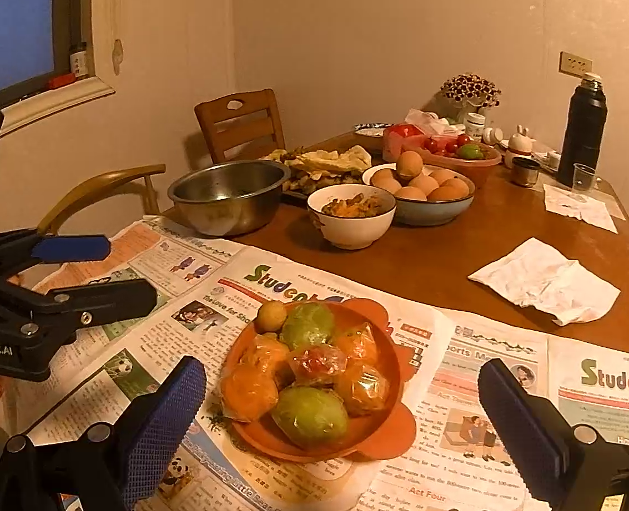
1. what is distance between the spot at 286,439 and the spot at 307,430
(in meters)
My estimate is 0.035 m.
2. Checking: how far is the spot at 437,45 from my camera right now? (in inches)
I'd say 37.1 in.
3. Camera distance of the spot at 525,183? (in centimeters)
Its depth is about 62.6 cm.
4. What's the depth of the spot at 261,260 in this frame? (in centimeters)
Looks like 40.8 cm.
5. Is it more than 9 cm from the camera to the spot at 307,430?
Yep.
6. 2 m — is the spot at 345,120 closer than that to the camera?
Yep.
